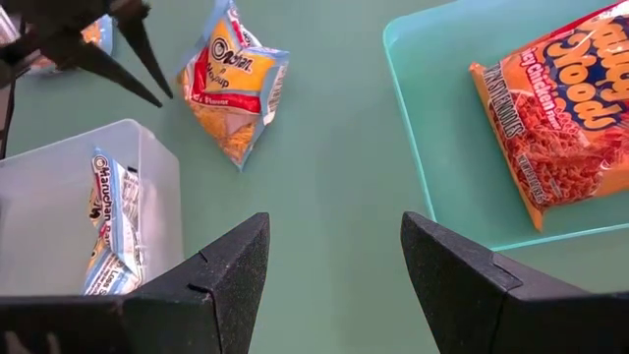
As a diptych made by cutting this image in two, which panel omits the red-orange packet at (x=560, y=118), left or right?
left

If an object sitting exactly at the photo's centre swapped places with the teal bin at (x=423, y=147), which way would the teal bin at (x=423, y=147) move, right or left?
left

